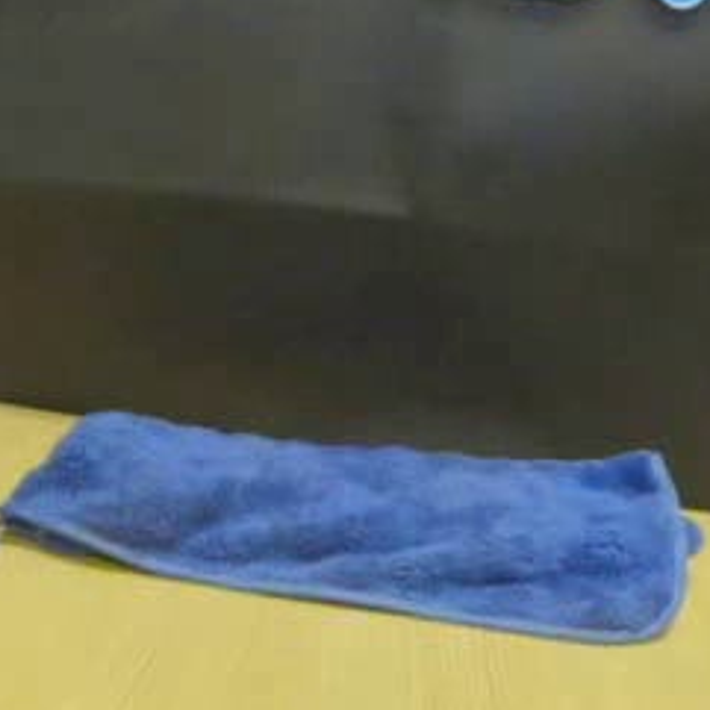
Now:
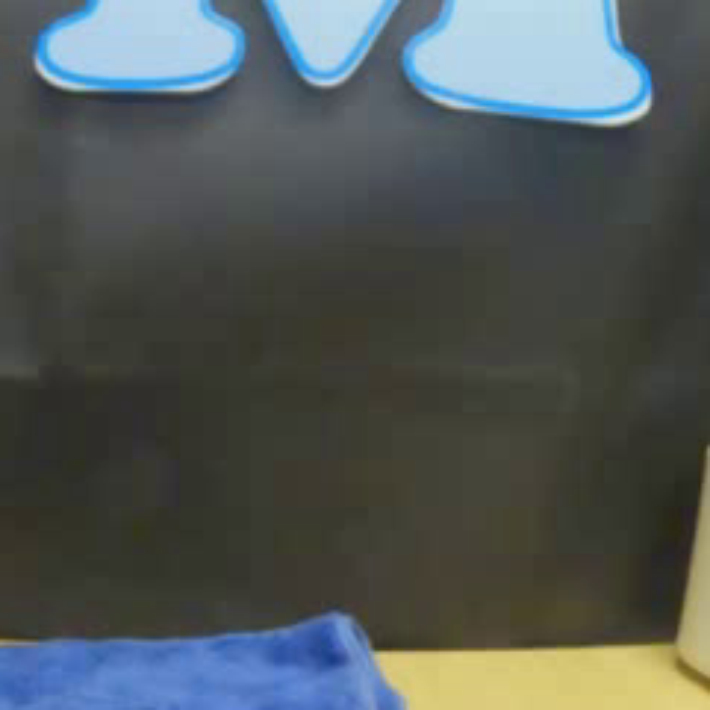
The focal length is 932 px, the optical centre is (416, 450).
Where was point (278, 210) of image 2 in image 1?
[631, 108]
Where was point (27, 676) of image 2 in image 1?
[381, 470]
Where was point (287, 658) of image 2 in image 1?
[601, 483]
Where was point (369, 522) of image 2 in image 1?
[670, 387]
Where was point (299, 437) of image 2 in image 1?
[624, 304]
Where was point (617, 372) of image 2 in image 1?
out of view
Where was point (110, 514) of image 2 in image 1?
[448, 350]
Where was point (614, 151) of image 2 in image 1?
out of view
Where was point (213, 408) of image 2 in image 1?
[555, 269]
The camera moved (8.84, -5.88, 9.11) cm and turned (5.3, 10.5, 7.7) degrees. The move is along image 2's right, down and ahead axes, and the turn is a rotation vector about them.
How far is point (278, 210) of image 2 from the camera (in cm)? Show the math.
In image 1: (631, 108)
Lens distortion: too large to triangulate
Depth ≈ 55.6 cm
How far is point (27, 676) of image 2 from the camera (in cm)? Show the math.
In image 1: (381, 470)
Lens distortion: too large to triangulate
Depth ≈ 44.3 cm
